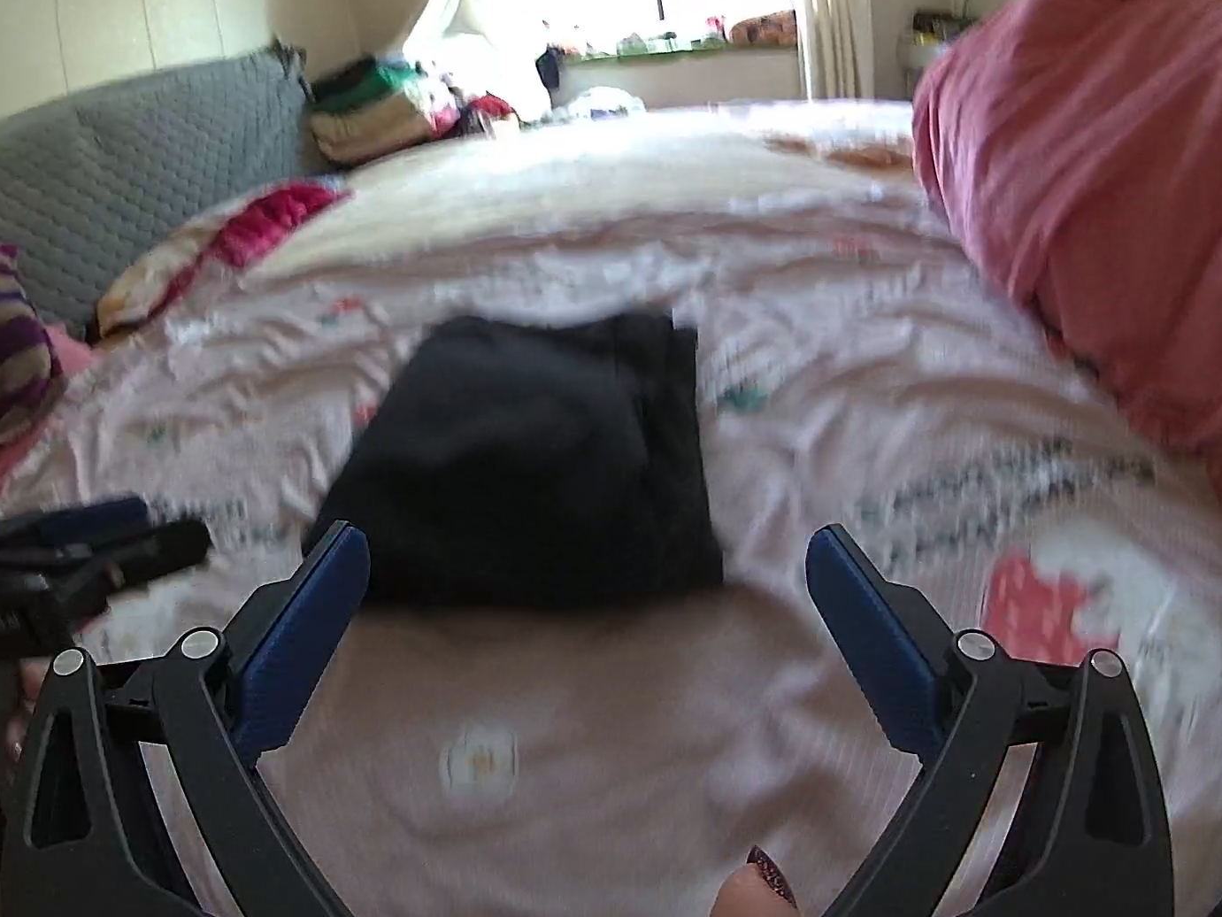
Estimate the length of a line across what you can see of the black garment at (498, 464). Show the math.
Real size ≈ 19.1 cm
Edges: (344, 468), (699, 459)
Apparent size = √((699 - 344)² + (468 - 459)²) = 355 px
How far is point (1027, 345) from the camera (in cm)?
32.2
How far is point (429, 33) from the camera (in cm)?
204.5
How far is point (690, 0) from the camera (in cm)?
274.2
